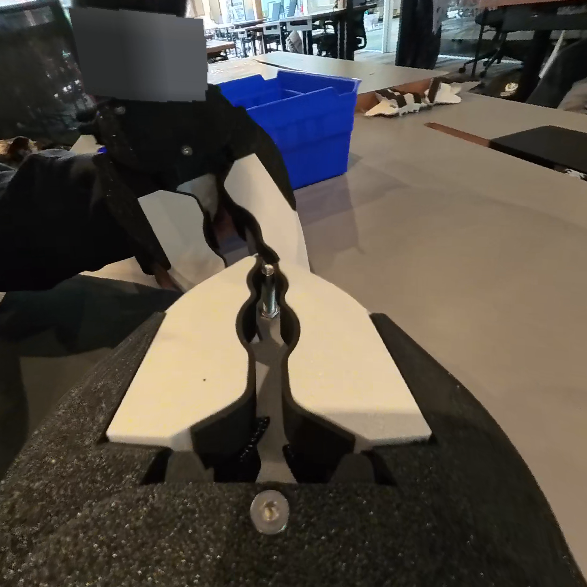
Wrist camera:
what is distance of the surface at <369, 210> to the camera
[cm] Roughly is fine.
35cm
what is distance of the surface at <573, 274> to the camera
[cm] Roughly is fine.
25cm
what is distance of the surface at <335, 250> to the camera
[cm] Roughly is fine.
30cm
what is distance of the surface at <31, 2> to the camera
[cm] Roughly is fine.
100cm
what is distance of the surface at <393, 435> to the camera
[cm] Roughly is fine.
7cm
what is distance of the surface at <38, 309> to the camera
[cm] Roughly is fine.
27cm
